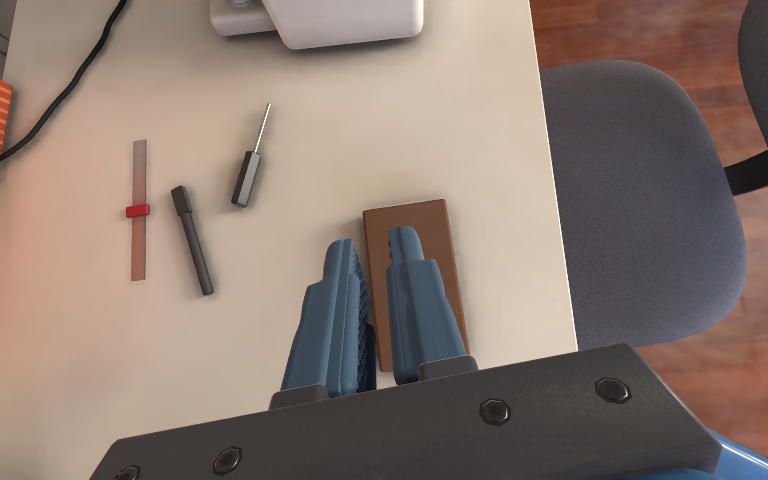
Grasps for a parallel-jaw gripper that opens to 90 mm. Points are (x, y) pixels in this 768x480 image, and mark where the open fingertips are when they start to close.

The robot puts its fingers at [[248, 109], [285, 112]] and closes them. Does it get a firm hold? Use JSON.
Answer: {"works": false, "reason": "off_balance"}

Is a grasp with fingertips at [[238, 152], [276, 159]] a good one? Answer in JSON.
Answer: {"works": true}

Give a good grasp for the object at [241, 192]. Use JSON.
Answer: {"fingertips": [[241, 153], [273, 159]]}

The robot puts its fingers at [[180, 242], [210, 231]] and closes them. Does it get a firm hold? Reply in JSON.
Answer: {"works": true}

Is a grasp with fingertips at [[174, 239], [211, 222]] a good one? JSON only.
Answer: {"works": true}

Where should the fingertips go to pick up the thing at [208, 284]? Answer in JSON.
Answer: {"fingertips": [[181, 246], [210, 234]]}

